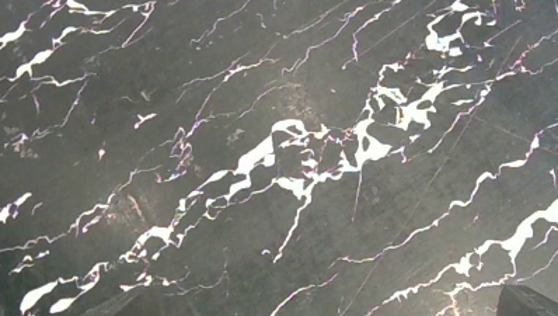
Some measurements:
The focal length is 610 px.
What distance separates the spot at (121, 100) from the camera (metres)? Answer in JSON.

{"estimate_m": 0.421}

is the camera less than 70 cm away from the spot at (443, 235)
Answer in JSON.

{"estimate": true}

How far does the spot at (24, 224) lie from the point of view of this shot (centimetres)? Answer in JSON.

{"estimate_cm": 39.8}

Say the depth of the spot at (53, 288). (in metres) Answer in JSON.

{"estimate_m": 0.374}

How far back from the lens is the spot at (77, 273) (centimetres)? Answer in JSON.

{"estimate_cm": 37.4}

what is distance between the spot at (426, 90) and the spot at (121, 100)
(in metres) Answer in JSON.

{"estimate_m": 0.201}

